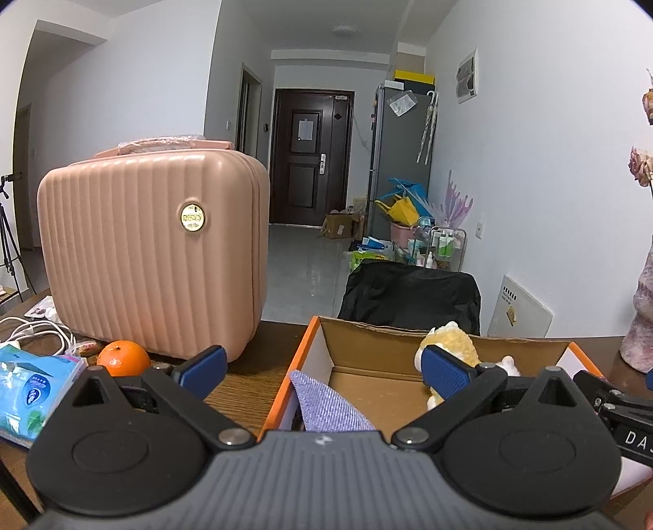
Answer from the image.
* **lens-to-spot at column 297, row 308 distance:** 2.23 meters.
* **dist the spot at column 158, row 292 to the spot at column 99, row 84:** 3.28 meters.
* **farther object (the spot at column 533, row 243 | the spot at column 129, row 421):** The spot at column 533, row 243.
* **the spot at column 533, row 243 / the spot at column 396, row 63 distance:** 2.99 meters.
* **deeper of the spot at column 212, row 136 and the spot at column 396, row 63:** The spot at column 396, row 63.
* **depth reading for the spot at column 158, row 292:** 0.28 meters.
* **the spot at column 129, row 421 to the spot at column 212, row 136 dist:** 2.79 meters.
